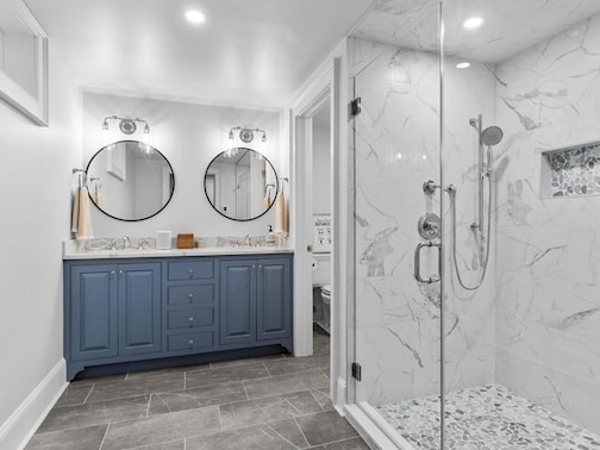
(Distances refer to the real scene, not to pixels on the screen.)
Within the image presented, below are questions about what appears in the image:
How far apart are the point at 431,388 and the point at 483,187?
1195 mm

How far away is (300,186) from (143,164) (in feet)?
4.87

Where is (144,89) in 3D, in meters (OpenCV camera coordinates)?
(-1.36, -1.18, 3.29)

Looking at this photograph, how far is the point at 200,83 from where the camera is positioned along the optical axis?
3.12 metres

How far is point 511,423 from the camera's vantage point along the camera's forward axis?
1893mm

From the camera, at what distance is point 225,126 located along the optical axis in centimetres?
367

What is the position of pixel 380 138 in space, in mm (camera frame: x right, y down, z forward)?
(504, -537, 2268)

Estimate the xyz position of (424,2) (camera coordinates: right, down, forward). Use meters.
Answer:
(0.68, -1.20, 1.97)

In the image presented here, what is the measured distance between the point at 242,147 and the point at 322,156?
1100 mm

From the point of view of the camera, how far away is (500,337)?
1919mm

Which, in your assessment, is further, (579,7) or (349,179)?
(349,179)

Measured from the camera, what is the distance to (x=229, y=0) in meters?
1.97

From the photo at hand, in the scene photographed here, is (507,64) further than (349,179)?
No

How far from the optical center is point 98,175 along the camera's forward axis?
11.0ft

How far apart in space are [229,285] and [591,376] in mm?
2512

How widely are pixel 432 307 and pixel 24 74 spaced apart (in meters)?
2.73

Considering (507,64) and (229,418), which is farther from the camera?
(229,418)

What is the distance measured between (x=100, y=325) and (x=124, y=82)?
1971 millimetres

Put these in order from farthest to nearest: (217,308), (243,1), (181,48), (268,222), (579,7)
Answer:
(268,222) > (217,308) > (181,48) > (243,1) > (579,7)

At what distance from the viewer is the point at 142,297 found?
2981 mm

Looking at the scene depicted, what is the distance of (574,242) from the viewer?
1.66 meters

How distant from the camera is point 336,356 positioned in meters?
2.38

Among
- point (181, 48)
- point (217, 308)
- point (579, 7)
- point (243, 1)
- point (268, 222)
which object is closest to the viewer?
point (579, 7)
